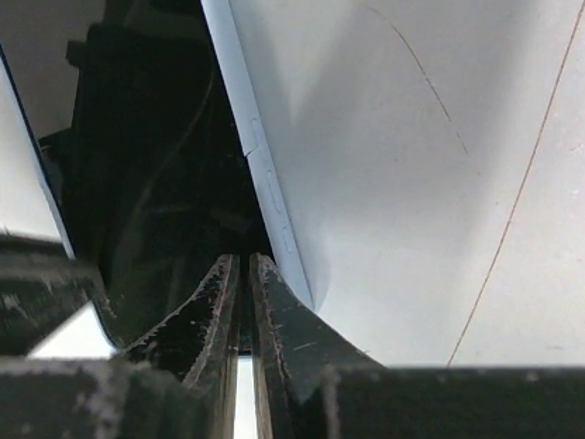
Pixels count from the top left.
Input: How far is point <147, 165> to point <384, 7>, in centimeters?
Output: 7.7 cm
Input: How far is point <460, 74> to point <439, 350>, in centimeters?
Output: 7.3 cm
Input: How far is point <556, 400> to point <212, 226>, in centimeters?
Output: 13.0 cm
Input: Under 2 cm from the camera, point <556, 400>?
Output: no
